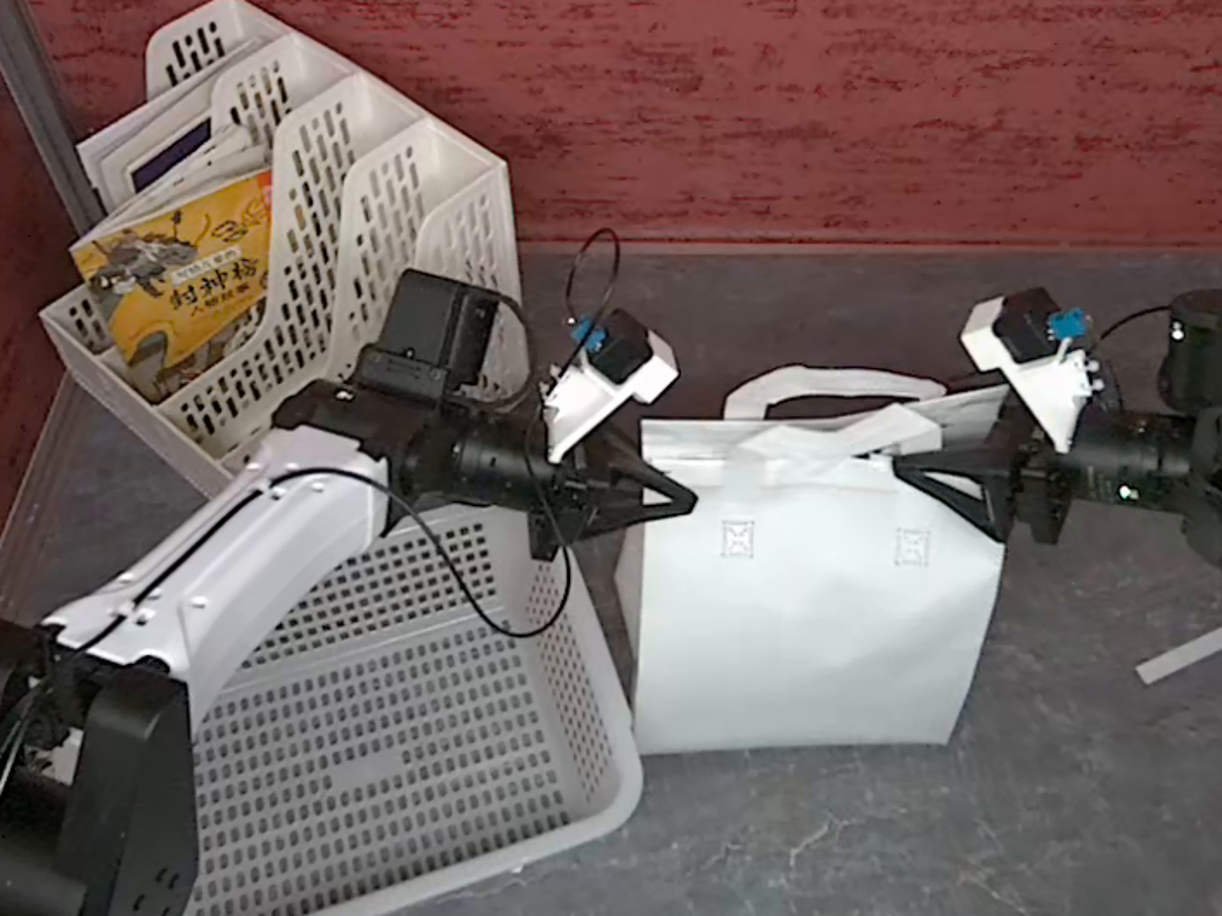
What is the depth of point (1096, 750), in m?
0.917
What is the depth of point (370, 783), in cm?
88.9
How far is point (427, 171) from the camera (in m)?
0.967
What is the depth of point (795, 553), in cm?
80.2
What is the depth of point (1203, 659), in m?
0.961
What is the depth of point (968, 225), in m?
1.257
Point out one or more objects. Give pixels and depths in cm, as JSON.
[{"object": "white perforated plastic basket", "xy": [441, 702], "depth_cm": 92.7}, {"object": "yellow illustrated book", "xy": [175, 286], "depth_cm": 98.3}, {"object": "strip of white tape", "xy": [1174, 661], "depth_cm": 95.9}, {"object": "white booklet with blue stripe", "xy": [192, 151], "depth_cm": 96.8}]
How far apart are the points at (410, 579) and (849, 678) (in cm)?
33.4
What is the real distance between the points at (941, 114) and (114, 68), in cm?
73.9
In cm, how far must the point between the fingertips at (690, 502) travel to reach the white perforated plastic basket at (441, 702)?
27.7
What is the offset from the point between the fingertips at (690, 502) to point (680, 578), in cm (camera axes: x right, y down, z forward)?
-0.6, 5.0, 1.1
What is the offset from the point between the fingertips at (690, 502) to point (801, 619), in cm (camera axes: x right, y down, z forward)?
7.3, 7.9, 2.3
